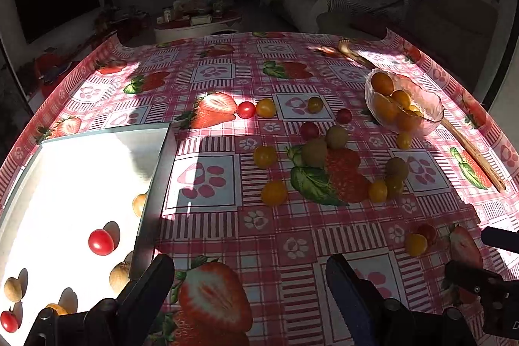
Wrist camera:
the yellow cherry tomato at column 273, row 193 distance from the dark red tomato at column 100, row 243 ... 15.0 centimeters
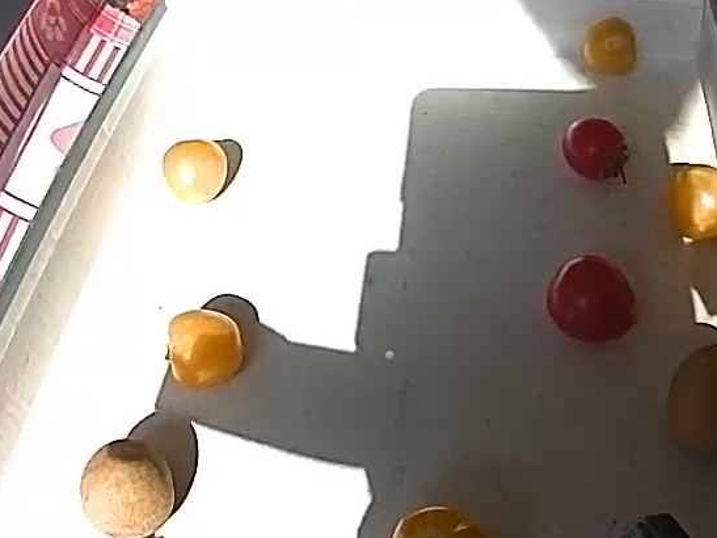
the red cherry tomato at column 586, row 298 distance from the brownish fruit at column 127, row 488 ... 12.2 centimeters
